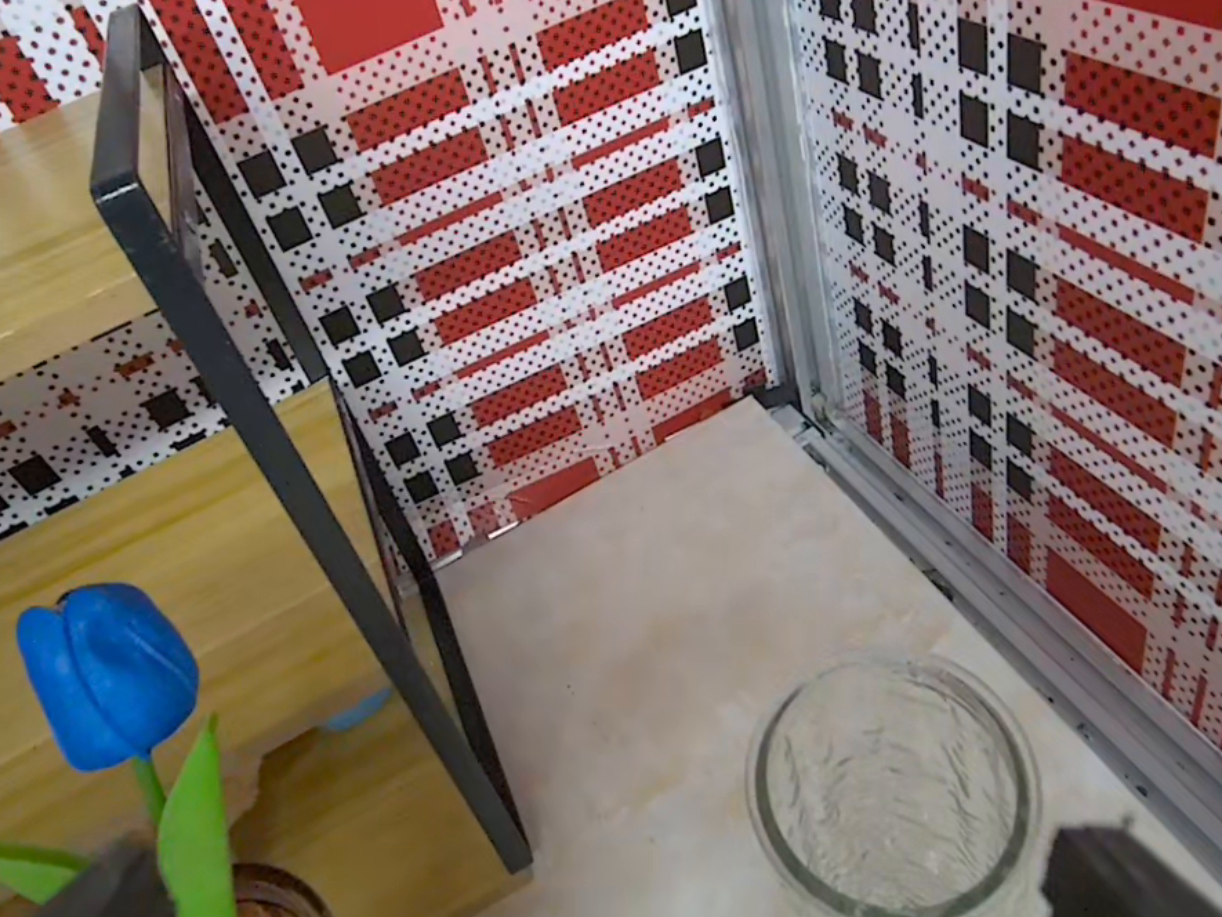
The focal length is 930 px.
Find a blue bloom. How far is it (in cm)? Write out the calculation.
Position in the image: (112, 667)
Opposite edges: (77, 588), (148, 753)
Apparent size = sqrt((148 - 77)^2 + (753 - 588)^2) = 180 px
Actual size ≈ 4.1 cm
Distance = focal length * actual size / apparent size = 930 * 4.1 / 180 = 21.2 cm
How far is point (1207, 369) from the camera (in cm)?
37.6
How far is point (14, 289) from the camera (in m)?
0.270
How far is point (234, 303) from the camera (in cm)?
54.1
